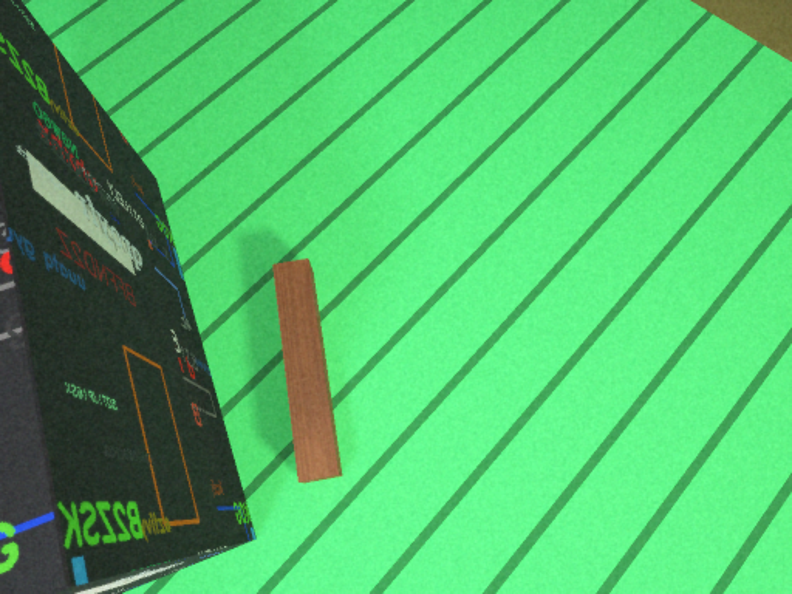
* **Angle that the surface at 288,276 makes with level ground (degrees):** 0 degrees
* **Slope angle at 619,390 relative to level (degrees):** 0 degrees
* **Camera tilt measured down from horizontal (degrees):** 70 degrees
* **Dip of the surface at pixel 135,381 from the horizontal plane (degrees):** 90 degrees
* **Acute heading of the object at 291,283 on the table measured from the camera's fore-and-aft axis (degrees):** 9 degrees
